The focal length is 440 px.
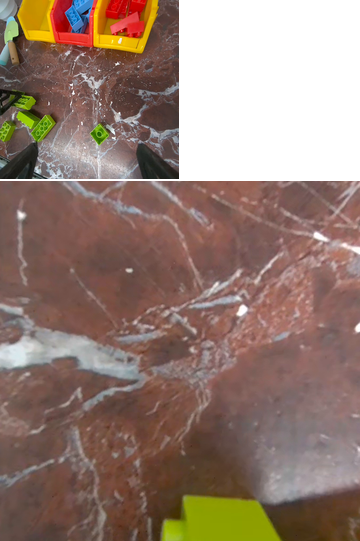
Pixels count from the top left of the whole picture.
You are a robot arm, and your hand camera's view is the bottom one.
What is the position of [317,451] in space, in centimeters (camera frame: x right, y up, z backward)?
(3.5, -2.1, -11.2)

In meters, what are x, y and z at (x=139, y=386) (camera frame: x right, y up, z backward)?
(-0.010, -0.006, -0.107)

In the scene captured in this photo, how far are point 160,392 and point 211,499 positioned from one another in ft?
0.090

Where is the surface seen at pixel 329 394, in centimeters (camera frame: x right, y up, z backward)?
(3.8, -0.8, -11.1)

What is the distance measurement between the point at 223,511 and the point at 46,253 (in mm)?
69

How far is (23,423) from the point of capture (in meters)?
0.106

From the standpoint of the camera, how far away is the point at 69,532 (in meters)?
0.110

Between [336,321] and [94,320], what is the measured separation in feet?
0.196

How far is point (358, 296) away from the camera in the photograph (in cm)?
10.9

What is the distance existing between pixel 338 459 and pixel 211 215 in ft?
0.215

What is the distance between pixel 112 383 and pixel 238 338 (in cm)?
3.2

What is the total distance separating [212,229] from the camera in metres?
0.105

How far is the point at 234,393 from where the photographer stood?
0.109 meters

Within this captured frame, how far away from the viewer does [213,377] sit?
10.8 centimetres

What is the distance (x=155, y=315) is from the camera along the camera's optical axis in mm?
106

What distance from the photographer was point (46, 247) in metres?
0.102

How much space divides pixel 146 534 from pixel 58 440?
1.22 inches

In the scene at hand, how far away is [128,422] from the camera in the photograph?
108 mm
